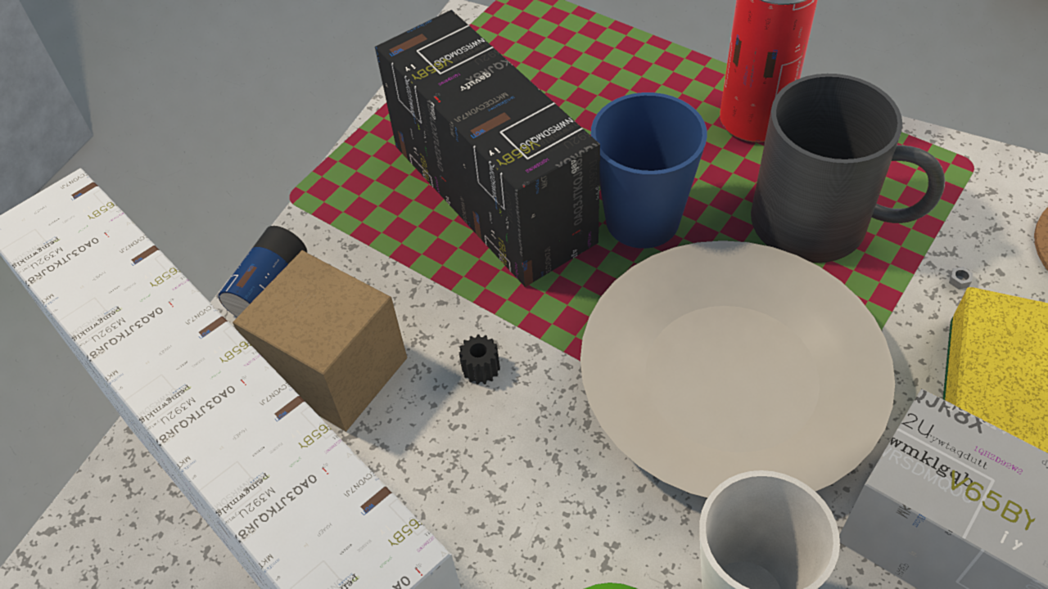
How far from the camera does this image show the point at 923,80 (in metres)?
2.137

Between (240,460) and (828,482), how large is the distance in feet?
1.098

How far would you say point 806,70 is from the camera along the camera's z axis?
2.172 meters

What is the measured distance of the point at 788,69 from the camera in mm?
703

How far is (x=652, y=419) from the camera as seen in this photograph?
618mm

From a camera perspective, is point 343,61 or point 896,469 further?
point 343,61

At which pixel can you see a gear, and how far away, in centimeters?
[479,359], 63.3 centimeters

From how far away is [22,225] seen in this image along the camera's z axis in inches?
19.02

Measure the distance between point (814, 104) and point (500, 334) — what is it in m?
0.261

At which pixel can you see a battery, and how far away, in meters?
(260, 267), 0.672 meters

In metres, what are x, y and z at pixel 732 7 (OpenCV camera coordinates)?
(0.476, -0.656, 2.309)

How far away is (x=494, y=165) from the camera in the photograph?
0.624 meters

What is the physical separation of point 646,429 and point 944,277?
0.784 feet

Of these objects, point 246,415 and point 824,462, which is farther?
point 824,462

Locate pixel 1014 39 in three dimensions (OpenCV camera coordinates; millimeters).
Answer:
(1067, -555, 2199)

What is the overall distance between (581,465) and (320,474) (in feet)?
0.802

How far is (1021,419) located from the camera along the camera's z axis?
573 mm

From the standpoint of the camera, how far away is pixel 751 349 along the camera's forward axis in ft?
2.127

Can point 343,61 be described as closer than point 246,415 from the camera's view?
No
